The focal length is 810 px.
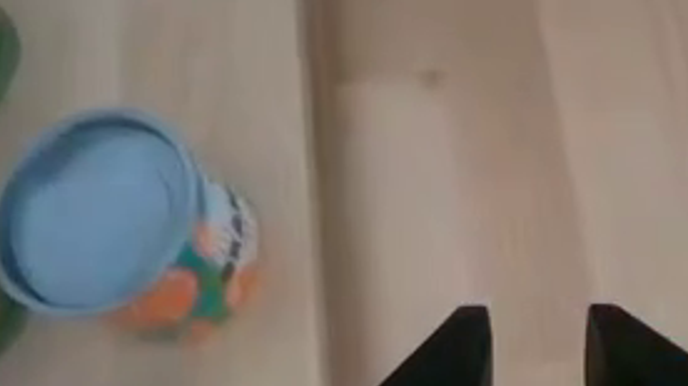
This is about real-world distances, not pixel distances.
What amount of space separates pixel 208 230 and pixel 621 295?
15.9cm

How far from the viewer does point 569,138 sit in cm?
32.7

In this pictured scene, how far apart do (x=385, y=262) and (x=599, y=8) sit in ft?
0.48

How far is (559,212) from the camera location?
0.32 metres

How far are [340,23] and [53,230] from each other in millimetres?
168

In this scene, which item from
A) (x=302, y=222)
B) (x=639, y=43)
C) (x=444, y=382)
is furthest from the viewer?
(x=639, y=43)

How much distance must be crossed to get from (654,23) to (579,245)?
0.11 meters

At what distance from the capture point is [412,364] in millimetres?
85

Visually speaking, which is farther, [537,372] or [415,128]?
[415,128]

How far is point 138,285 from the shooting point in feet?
0.78

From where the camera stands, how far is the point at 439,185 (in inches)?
13.11

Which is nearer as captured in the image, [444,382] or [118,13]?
[444,382]

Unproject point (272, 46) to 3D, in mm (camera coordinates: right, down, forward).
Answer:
(-26, -57, 318)

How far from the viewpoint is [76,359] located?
0.970ft

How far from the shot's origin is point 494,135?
13.18 inches

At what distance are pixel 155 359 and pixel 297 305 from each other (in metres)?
0.05

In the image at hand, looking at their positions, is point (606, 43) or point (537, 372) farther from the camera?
point (606, 43)

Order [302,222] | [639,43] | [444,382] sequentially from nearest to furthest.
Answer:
[444,382], [302,222], [639,43]

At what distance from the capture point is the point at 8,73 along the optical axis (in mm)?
337

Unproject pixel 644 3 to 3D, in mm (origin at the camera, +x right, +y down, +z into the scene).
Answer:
(132, -83, 339)

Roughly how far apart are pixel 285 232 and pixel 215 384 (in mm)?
56

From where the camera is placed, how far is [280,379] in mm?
275

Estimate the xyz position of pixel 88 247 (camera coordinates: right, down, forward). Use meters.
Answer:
(-0.074, 0.016, 0.249)
